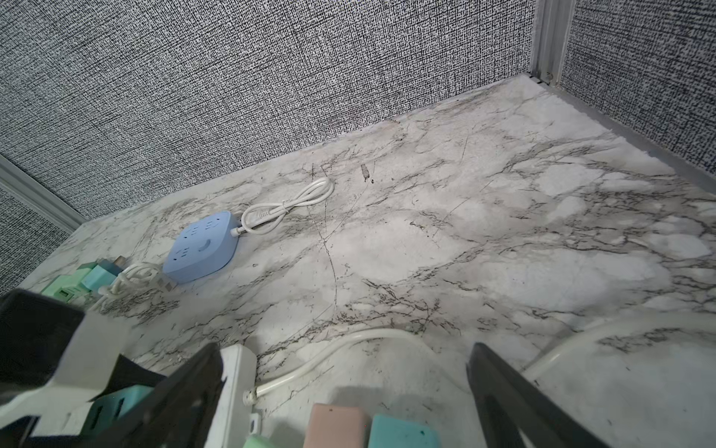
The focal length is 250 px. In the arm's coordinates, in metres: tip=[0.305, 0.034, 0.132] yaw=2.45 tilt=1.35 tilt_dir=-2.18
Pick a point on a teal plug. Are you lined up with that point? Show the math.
Teal plug: pixel (402, 431)
Going straight down, the gripper lands at: (404, 429)
Gap right in the image ~ -0.001 m
Gap up in the image ~ -0.001 m
Image right, in the arm's axes = (cos(yaw), sin(yaw)) = (cos(2.45), sin(2.45)) = (-0.770, 0.638)
Image up, in the arm's axes = (-sin(yaw), cos(yaw)) = (-0.638, -0.770)
Move = gap right * image right + gap up * image up = -0.001 * (-0.770, 0.638) + (-0.001) * (-0.638, -0.770) = (0.001, 0.000) m
Target = tip + move = (0.305, 0.034) + (0.001, 0.000) = (0.306, 0.034) m
Length of the move = sqrt(0.001**2 + 0.000**2) = 0.001 m
Lined up (within 0.02 m)? 0.001 < 0.02, so yes
